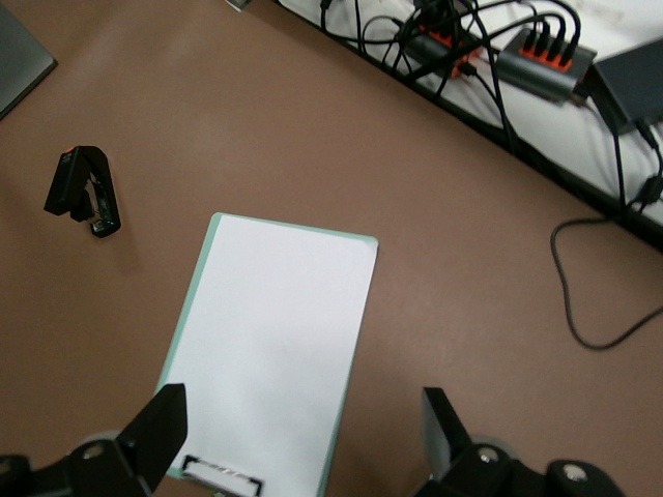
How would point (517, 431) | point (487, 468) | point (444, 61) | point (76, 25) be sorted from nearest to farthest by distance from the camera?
point (487, 468)
point (517, 431)
point (444, 61)
point (76, 25)

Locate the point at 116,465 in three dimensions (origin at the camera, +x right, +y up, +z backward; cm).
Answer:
(-5.5, -5.5, -10.1)

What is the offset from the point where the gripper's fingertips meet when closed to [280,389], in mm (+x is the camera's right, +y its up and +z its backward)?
(-48, -94, -275)

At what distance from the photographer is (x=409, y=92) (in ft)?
1.671

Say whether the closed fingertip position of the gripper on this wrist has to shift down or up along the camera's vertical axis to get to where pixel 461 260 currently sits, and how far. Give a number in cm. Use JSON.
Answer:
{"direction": "up", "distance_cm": 4.9}

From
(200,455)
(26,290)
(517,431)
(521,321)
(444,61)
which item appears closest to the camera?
(517,431)

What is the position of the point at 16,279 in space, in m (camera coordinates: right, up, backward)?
(-0.457, -0.041, -0.570)

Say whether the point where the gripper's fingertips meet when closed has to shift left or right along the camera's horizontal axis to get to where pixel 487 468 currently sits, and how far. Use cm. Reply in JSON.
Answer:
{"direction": "right", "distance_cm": 4.9}

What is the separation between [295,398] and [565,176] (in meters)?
0.384

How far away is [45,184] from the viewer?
1.997 feet

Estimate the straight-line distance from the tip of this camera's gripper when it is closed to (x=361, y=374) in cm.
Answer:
27.4

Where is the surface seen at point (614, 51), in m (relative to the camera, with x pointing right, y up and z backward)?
(0.334, 0.237, -0.472)

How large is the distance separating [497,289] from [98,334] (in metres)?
0.489

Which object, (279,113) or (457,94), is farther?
(279,113)

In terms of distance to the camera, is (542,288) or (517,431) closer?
(517,431)

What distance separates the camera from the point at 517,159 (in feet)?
1.488

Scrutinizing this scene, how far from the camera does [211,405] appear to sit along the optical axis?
0.452 m

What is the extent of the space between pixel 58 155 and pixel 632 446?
81.2cm

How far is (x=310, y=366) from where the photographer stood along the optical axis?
0.439m

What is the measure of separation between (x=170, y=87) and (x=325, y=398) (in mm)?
505

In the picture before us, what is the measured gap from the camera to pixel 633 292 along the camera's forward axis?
0.389 m

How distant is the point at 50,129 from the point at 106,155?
0.442 ft

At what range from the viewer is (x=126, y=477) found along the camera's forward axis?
0.092m

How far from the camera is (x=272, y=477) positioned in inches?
16.35

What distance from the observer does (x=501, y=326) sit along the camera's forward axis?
0.407 metres

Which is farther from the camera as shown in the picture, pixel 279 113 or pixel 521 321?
pixel 279 113

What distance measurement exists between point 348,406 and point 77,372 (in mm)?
353
